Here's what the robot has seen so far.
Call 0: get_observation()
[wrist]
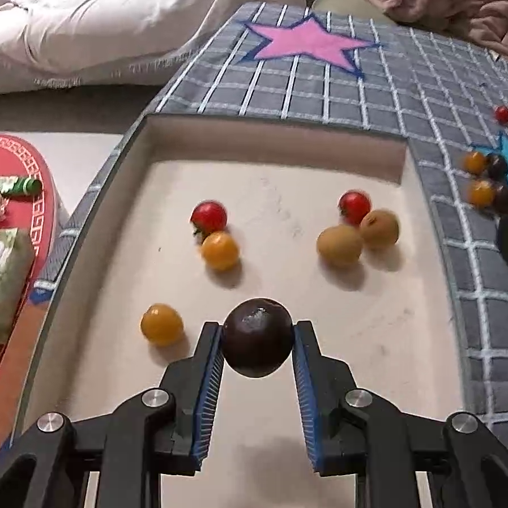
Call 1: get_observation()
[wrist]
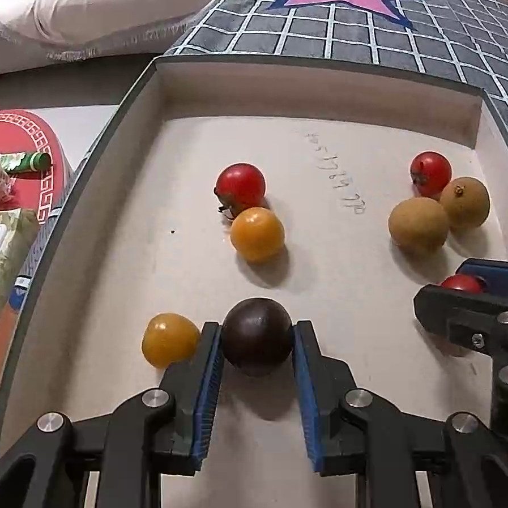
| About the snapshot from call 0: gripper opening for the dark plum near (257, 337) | 1in |
